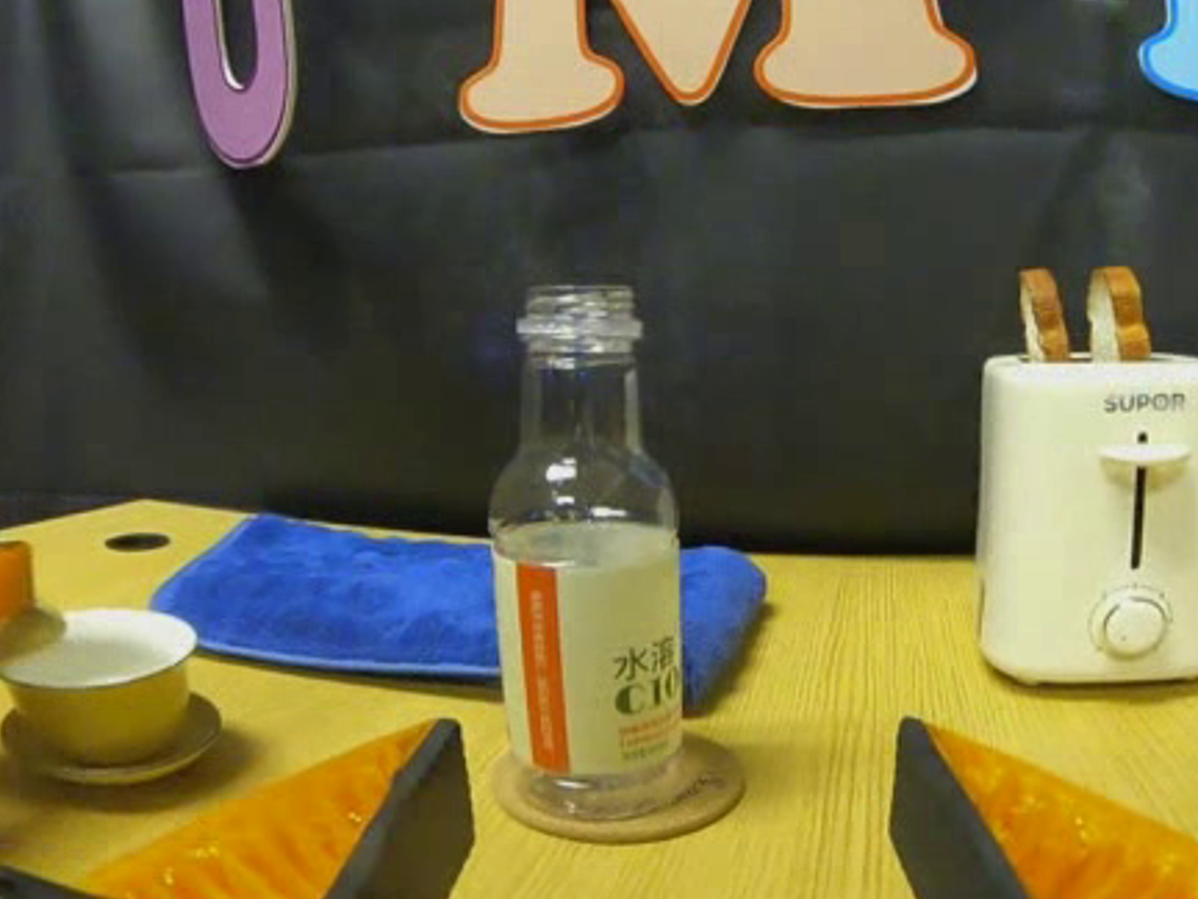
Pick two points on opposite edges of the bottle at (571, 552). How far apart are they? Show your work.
Actual span ≈ 5.8 cm
Edges: (495, 558), (677, 545)
Span in the image = sqrt((677 - 495)^2 + (558 - 545)^2) = 182 px
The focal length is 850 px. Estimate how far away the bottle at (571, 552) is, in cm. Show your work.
Depth = focal length * actual span / span in the image = 850 * 5.8 / 182 = 27.1 cm
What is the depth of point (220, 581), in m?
0.42
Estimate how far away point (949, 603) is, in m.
0.48
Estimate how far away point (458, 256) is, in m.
0.59
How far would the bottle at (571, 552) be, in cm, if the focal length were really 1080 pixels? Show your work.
Depth = focal length * actual span / span in the image = 1080 * 5.8 / 182 = 34.4 cm
